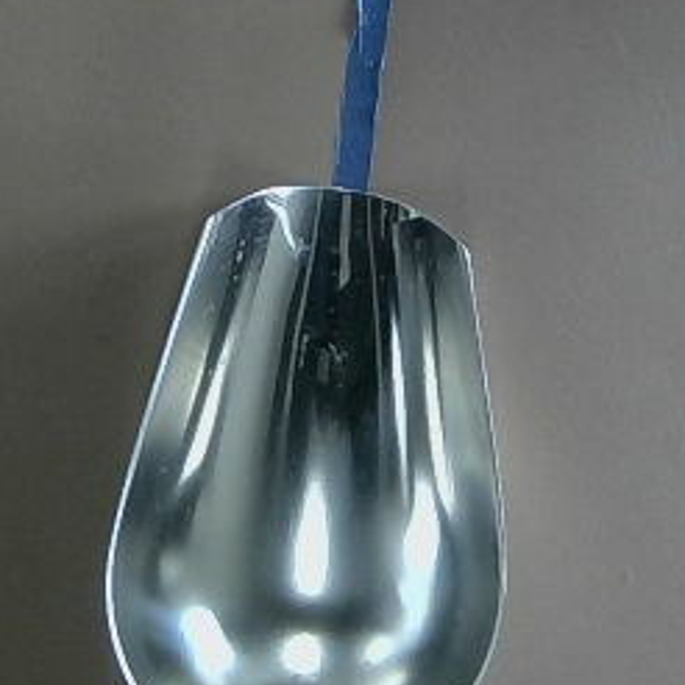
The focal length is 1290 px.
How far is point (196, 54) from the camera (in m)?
0.358
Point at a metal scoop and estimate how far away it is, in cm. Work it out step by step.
Position in the image: (307, 527)
Edge pixels: (115, 520), (499, 520)
Apparent span = 499 - 115 = 384 px
Physical span ~ 9.8 cm
Depth = focal length * physical span / apparent span = 1290 * 9.8 / 384 = 32.9 cm
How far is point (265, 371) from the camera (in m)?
0.333
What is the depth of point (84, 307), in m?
0.355
